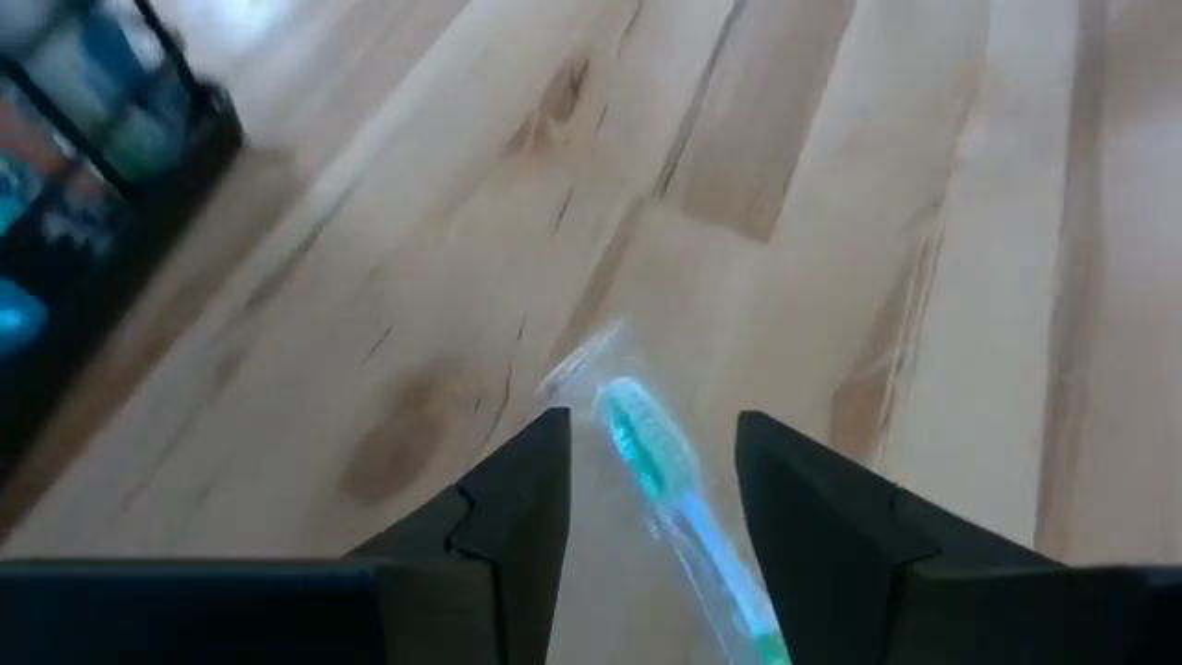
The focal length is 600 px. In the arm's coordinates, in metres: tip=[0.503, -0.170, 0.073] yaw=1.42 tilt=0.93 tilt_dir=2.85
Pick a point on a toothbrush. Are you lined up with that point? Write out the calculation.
Toothbrush: pixel (669, 484)
Spot straight below the gripper: (605, 509)
Offset right in the picture ≈ 0.015 m
Offset up in the picture ≈ 0.004 m
Picture right, in the arm's axes = (cos(yaw), sin(yaw)) = (cos(1.42), sin(1.42)) = (0.150, 0.989)
Picture up, in the arm's axes = (-sin(yaw), cos(yaw)) = (-0.989, 0.150)
Move = offset right * picture right + offset up * picture up = 0.015 * (0.150, 0.989) + 0.004 * (-0.989, 0.150) = (-0.002, 0.015) m
New position = tip + move = (0.503, -0.170) + (-0.002, 0.015) = (0.501, -0.155) m
Length of the move = sqrt((-0.002)^2 + 0.015^2) = 0.015 m
Lined up (within 0.02 m)? 0.015 < 0.02, so yes
